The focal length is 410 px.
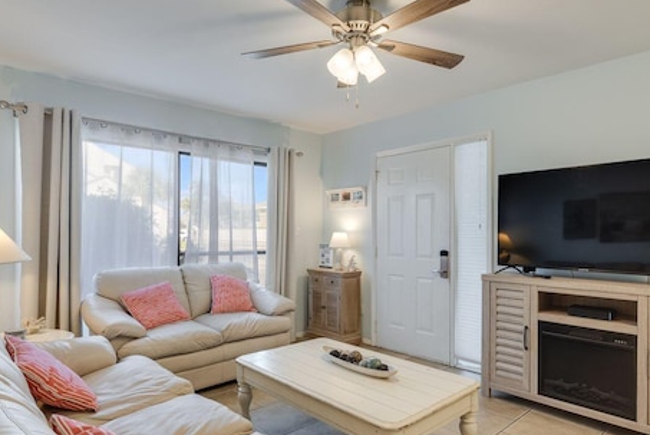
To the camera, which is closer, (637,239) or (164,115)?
(637,239)

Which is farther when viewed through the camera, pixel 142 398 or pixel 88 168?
pixel 88 168

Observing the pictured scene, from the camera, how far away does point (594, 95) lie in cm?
303

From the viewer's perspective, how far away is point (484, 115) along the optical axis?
3669mm

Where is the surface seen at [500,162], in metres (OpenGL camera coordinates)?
(1.52, 0.46, -3.54)

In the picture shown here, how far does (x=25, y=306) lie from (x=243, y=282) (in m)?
1.73

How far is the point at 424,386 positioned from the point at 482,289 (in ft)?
4.47

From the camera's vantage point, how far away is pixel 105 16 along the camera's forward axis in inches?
96.4

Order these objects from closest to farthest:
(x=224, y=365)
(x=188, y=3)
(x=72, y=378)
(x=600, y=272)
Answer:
(x=72, y=378), (x=188, y=3), (x=600, y=272), (x=224, y=365)

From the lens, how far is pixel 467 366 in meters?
3.69

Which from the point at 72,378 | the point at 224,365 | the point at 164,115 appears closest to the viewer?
the point at 72,378

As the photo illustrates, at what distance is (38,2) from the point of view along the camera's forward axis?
231 cm

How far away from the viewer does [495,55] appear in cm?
288

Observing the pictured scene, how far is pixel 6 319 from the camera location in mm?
3169

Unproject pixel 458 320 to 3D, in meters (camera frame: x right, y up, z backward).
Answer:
(1.27, -0.98, -3.77)

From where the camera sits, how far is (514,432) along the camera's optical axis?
2.52m

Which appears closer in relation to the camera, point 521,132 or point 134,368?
point 134,368

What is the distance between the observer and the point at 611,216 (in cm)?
265

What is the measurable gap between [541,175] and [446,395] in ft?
6.20

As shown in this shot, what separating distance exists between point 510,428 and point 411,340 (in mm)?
1585

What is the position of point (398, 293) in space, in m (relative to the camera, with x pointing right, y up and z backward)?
(0.78, -0.82, -4.28)

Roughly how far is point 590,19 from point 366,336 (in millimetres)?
3470

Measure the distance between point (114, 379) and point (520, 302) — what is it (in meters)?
2.70
